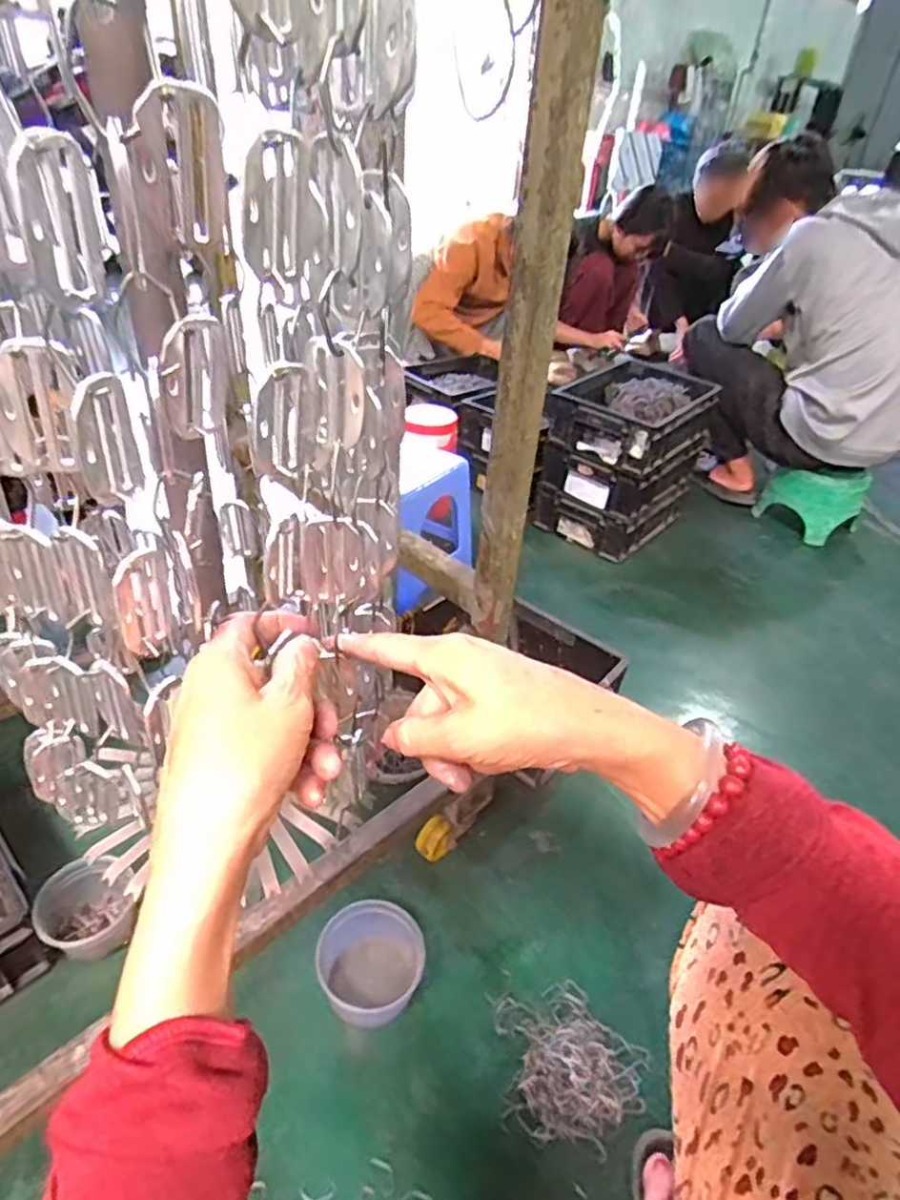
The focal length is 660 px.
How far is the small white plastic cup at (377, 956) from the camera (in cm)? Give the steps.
Opposite edges: (370, 899), (370, 1029)
Physical size ≈ 14.2 cm
Size in pixels = 1029 − 899 = 130 px
Depth = focal length × physical size / size in pixels = 660 × 14.2 / 130 = 72.1 cm
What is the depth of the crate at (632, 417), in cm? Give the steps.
Opposite edges: (546, 401), (716, 400)
Physical size ≈ 37.6 cm
Size in pixels = √((716 − 546)² + (401 − 400)²) = 170 px
Depth = focal length × physical size / size in pixels = 660 × 37.6 / 170 = 146.0 cm
